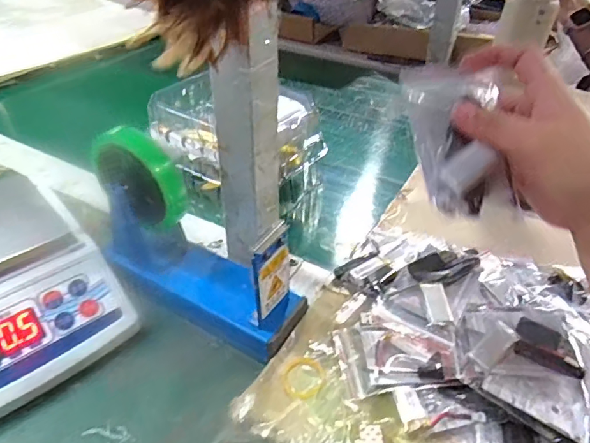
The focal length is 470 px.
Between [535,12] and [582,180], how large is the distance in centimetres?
58.8

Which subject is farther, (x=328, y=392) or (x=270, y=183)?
(x=270, y=183)

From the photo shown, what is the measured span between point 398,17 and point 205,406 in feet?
2.888

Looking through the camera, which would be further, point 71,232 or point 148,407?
point 71,232

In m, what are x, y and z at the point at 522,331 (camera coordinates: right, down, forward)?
(0.174, 0.084, 0.359)

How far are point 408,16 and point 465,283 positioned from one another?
0.738 m

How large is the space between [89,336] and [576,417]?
0.369 m

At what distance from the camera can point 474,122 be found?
263mm

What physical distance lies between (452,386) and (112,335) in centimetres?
27.4

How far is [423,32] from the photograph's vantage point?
0.942 m

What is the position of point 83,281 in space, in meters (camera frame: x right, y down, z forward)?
(-0.178, 0.050, 0.399)

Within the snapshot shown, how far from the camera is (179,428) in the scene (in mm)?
354

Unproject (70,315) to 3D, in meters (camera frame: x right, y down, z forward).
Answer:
(-0.182, 0.076, 0.386)

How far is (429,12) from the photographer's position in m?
0.913

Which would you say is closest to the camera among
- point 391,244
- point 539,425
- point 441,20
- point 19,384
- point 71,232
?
point 539,425

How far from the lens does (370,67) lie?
0.990 meters

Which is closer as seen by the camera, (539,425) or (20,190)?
(539,425)

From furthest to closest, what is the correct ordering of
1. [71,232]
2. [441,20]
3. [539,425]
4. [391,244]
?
1. [441,20]
2. [391,244]
3. [71,232]
4. [539,425]

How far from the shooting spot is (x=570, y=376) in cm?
33.8

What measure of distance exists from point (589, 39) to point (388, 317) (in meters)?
0.901

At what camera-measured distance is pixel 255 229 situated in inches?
17.16

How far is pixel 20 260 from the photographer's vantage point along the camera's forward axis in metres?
0.401

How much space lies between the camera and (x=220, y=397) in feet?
1.213
